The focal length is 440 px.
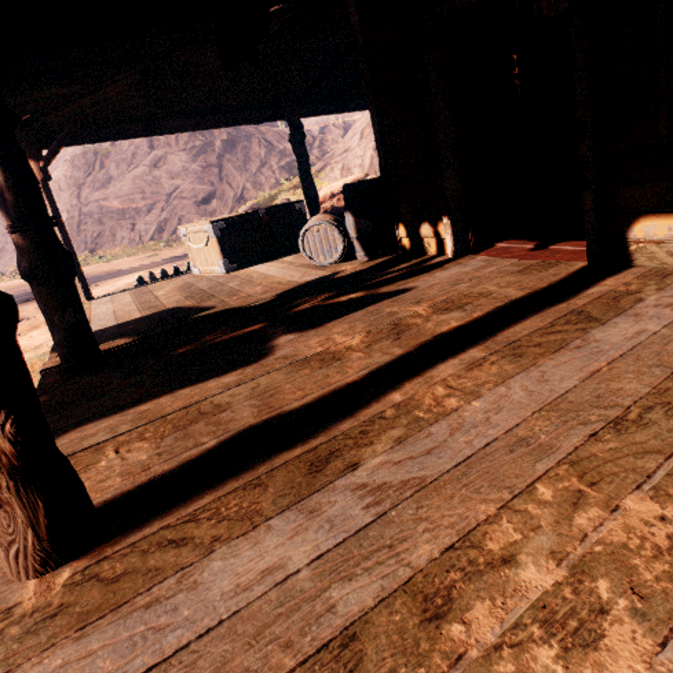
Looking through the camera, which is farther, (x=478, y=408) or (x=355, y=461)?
(x=478, y=408)

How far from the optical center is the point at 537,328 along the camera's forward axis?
247 centimetres

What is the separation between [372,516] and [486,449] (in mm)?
497

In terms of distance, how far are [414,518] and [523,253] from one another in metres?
3.54

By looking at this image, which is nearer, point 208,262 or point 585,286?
point 585,286

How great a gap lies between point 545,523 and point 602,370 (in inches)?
38.4

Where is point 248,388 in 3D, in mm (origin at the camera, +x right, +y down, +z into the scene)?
(-501, 293, 2671)

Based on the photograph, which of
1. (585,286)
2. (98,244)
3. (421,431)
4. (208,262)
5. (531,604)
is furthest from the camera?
(98,244)

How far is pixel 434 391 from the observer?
2099mm

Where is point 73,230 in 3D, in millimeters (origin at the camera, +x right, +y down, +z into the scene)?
(-20557, -8547, 36385)

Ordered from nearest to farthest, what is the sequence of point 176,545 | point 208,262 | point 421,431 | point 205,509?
point 176,545, point 205,509, point 421,431, point 208,262

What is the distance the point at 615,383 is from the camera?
181 centimetres

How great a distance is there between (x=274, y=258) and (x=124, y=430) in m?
5.55

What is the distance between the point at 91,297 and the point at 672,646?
325 inches

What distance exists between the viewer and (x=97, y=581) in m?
1.54

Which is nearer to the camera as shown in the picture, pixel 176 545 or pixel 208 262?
pixel 176 545

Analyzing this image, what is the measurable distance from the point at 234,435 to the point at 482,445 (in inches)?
45.6

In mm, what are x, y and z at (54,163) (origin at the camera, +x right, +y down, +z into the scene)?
(-28188, -17683, 46030)

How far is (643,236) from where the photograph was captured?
2905 mm

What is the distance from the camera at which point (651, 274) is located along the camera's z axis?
2818 millimetres

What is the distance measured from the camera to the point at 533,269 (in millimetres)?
3580

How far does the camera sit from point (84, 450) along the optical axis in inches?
96.1

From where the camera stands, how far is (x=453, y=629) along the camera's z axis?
1078 millimetres
